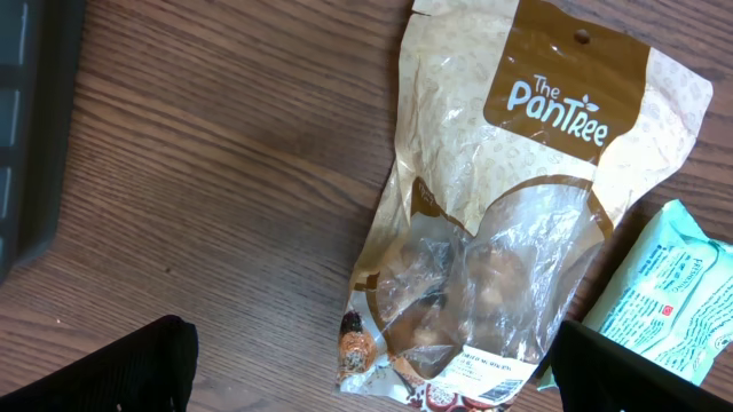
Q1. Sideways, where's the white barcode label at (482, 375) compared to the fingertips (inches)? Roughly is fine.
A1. right by 2

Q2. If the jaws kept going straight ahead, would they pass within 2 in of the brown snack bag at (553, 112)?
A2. no

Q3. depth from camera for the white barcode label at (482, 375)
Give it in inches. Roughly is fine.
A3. 7

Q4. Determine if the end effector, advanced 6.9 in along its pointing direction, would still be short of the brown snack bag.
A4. no

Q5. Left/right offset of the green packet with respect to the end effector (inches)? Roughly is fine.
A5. right by 6

